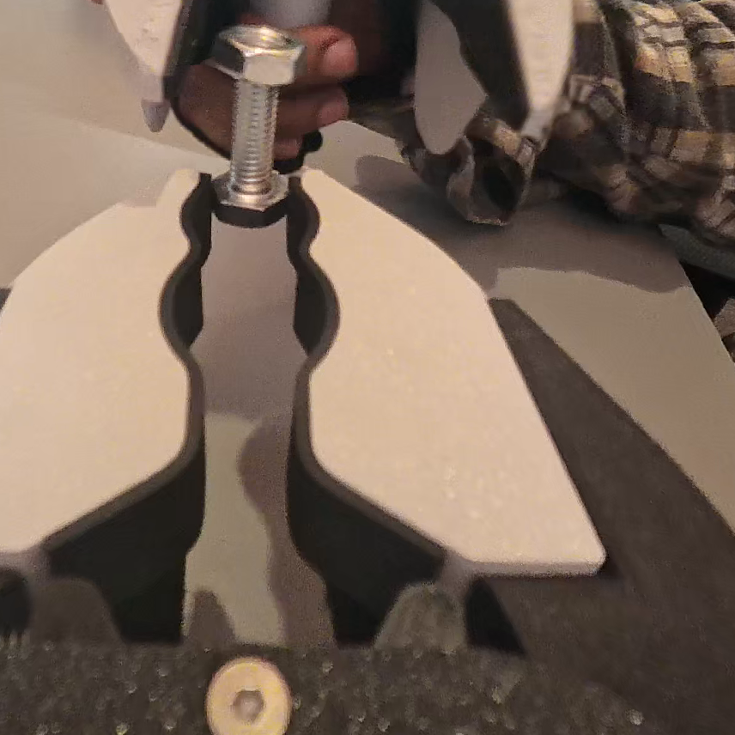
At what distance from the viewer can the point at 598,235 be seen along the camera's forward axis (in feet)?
1.32

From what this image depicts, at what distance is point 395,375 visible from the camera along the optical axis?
8.5 cm

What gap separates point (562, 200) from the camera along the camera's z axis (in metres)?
0.42

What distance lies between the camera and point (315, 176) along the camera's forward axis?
11.8cm

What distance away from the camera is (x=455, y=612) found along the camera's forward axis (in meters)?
0.07

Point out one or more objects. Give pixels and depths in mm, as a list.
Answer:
- bolt [254,120]: 110 mm
- nut [257,56]: 100 mm

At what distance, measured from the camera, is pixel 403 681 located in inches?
2.27
